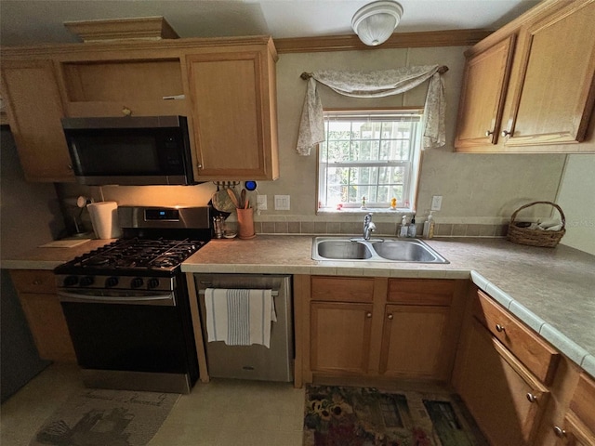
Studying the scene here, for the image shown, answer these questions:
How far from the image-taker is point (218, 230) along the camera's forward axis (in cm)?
192

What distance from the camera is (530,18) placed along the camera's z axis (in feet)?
3.77

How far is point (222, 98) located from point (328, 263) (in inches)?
47.8

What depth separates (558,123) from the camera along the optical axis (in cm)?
107

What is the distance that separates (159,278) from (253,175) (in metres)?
0.84

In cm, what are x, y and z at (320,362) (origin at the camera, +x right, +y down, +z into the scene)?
(15, 94, 162)

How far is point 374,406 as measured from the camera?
1.56m

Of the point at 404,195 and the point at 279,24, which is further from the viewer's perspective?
the point at 404,195

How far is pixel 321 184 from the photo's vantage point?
6.61ft

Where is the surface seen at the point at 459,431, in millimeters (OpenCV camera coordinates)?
(942, 1212, 1407)

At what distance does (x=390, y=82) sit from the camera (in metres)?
1.66

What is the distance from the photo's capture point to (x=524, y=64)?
1206 millimetres

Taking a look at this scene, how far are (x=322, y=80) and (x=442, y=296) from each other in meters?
1.62

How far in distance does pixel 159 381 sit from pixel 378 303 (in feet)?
5.04

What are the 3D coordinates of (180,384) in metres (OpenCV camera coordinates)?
(-0.78, 1.08, 1.62)

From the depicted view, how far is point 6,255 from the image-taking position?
1.60 metres

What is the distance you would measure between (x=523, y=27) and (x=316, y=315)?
6.14 feet

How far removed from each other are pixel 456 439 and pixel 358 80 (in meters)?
2.29

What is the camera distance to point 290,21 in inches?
58.1

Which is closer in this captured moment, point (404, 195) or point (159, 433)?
point (159, 433)
